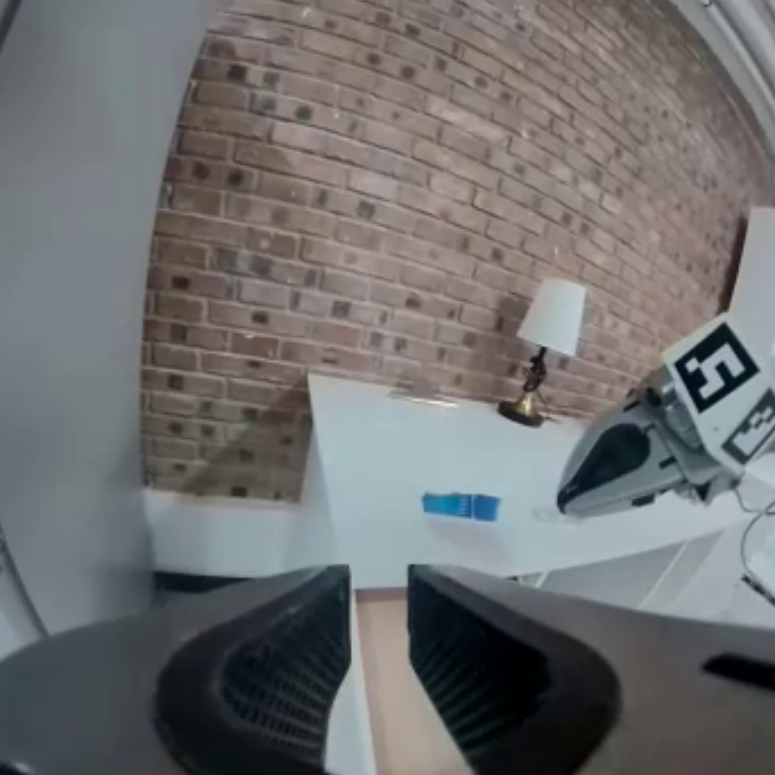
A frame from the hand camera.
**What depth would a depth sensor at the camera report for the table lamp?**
76.4 cm

